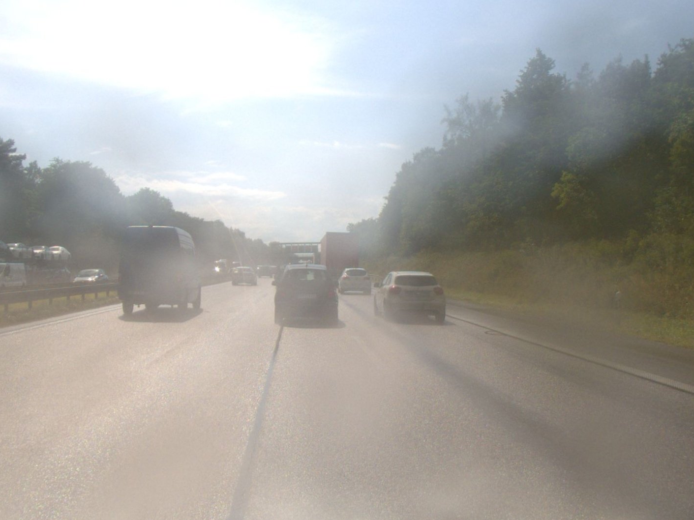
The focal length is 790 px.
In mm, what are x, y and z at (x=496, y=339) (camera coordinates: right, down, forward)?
(3293, 1672, 17728)

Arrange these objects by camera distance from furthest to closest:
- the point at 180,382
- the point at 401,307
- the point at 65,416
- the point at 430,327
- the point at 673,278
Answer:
the point at 673,278 > the point at 401,307 > the point at 430,327 > the point at 180,382 > the point at 65,416

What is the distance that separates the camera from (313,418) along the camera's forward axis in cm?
824

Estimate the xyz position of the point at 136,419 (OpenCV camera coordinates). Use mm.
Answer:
(-2121, 1540, 7932)

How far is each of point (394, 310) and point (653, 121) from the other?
86.0ft

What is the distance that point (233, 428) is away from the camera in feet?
24.9

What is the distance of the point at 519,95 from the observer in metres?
58.9

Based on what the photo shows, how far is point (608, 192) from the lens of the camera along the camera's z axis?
4317cm

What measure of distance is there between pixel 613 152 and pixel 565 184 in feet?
15.7

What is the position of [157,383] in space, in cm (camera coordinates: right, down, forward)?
(-251, 155, 1038)

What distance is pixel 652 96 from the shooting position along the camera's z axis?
145 feet

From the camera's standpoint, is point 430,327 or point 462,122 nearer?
point 430,327

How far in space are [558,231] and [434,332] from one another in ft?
113

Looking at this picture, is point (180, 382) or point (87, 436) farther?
point (180, 382)

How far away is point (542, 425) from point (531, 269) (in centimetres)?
3652

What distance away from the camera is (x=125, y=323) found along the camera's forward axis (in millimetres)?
20890

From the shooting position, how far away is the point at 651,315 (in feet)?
84.0

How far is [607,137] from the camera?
42.9m

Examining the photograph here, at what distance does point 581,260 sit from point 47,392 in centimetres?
3212

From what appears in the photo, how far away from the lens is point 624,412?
8.81 meters

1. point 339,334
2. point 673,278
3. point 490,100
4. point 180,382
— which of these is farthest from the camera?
point 490,100

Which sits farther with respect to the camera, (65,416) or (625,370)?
(625,370)

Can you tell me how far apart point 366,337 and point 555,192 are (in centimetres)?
3253
